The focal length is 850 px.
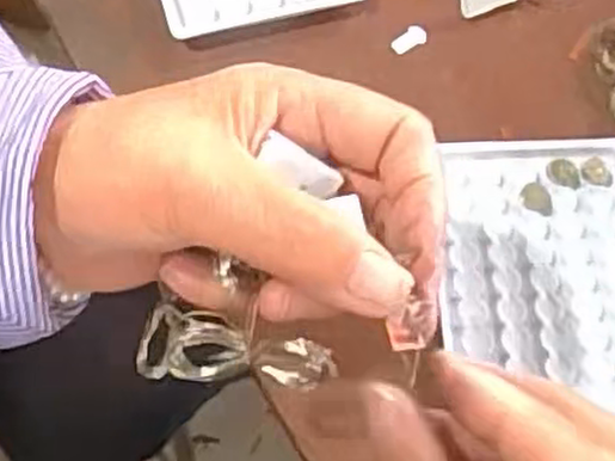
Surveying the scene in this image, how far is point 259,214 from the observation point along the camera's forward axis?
22.7cm

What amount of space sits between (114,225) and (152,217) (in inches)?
0.46

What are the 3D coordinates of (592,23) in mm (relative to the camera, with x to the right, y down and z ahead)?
(136, -101, 411)

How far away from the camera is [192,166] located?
23.5cm

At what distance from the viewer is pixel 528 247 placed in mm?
371

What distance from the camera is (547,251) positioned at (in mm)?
372

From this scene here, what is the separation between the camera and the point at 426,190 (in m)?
0.24

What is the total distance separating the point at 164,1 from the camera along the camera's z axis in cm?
38.2

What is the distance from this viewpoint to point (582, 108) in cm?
39.4

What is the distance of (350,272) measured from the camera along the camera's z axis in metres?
0.23

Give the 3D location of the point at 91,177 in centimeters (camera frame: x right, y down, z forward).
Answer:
(-6.1, -1.5, 23.6)

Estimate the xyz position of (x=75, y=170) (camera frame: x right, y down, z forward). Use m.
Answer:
(-0.066, -0.017, 0.238)

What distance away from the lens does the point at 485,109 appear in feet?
1.26
